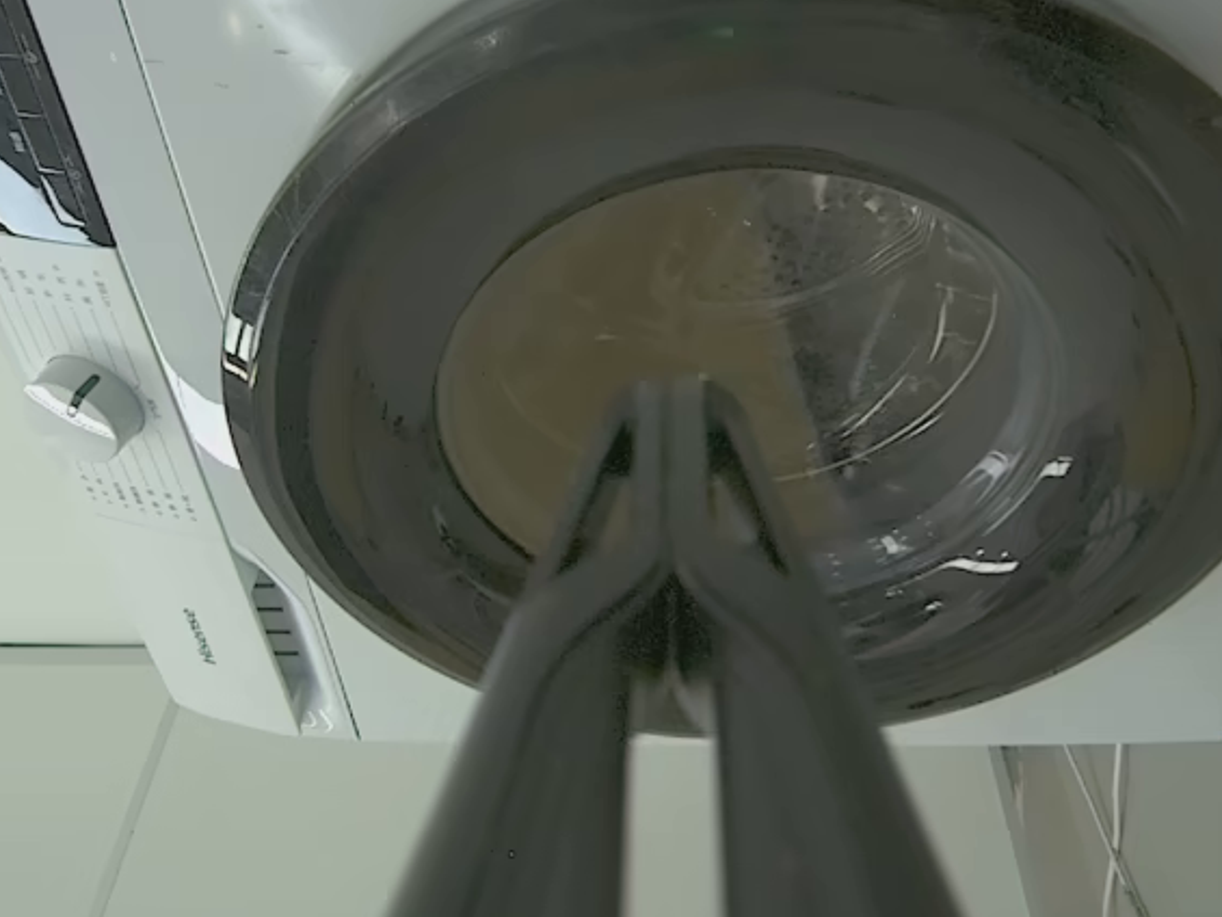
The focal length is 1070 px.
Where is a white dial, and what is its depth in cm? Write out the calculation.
Pixel: (91, 414)
Edges: (45, 367), (121, 444)
Apparent size = √((121 - 45)² + (444 - 367)²) = 108 px
True size ≈ 5.2 cm
Depth = focal length · true size / apparent size = 1070 · 5.2 / 108 = 51.5 cm
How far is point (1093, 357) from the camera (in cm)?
46.9
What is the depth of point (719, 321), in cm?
53.7
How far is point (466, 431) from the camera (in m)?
0.533
